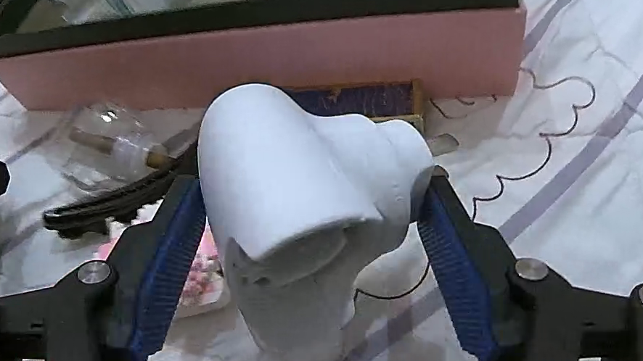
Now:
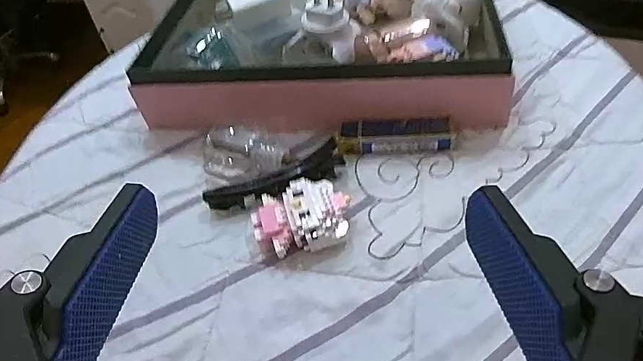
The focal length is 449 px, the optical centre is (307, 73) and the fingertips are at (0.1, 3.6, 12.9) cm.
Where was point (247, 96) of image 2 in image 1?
[121, 63]
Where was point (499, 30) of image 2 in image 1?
out of view
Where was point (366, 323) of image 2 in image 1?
out of view
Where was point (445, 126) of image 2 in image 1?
[406, 98]
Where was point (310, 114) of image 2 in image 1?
[199, 84]
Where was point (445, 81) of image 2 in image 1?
[407, 20]
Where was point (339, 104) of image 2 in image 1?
[238, 65]
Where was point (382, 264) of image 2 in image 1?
[281, 350]
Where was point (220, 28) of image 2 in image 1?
out of view
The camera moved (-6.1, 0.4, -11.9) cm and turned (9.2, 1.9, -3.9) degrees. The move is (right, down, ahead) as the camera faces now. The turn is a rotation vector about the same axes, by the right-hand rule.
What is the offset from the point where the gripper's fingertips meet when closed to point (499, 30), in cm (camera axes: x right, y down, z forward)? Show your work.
Match in image 1: out of view, so can't triangulate
Depth by eye ≈ 29.0 cm
Right of the camera ≈ 13.3 cm
Down from the camera ≈ -2.9 cm
Offset = (right, down, depth) - fingertips = (13.3, -2.9, 29.0) - (0.1, 3.6, 12.9) = (13.2, -6.5, 16.1) cm
Between the fingers? no
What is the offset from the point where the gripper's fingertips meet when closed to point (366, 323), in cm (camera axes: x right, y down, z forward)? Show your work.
Match in image 1: out of view, so can't triangulate
Depth by eye ≈ 20.3 cm
Right of the camera ≈ 3.0 cm
Down from the camera ≈ 12.9 cm
Offset = (right, down, depth) - fingertips = (3.0, 12.9, 20.3) - (0.1, 3.6, 12.9) = (2.9, 9.3, 7.4) cm
Between the fingers? no
